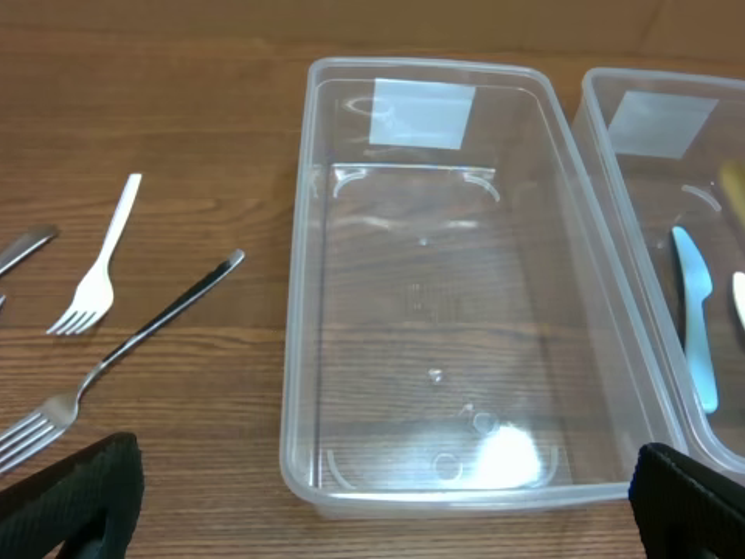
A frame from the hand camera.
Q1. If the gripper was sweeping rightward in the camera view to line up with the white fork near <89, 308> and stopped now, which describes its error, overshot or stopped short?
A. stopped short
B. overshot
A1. B

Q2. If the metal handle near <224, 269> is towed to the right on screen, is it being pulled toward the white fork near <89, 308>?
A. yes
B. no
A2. B

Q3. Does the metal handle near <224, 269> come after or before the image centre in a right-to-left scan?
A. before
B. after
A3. B

